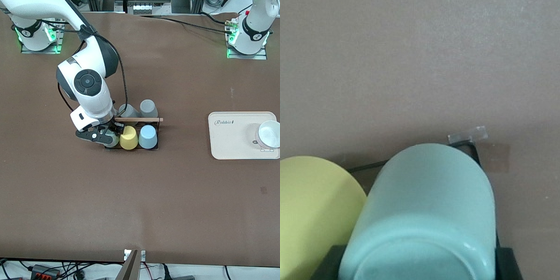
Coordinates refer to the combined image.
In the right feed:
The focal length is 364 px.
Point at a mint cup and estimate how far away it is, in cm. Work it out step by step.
Pixel: (423, 243)
Edges: (347, 249), (495, 249)
Span in pixels = 495 - 347 = 148 px
Physical span: about 5.4 cm
Depth = focal length * physical span / span in pixels = 364 * 5.4 / 148 = 13.3 cm
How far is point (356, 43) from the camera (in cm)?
27.8
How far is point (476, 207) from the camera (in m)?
0.15
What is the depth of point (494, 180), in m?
0.29
